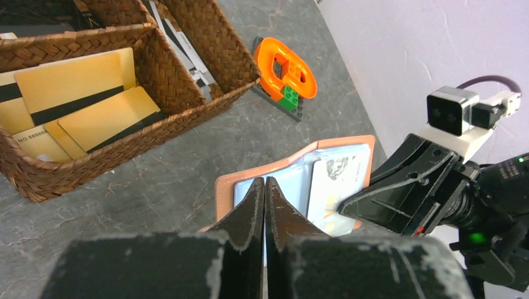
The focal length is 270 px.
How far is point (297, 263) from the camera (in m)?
0.032
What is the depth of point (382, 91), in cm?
72.6
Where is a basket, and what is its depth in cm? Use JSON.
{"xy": [43, 180], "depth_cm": 18.3}
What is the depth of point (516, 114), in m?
0.555
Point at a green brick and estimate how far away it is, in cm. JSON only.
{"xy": [287, 102], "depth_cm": 46.0}
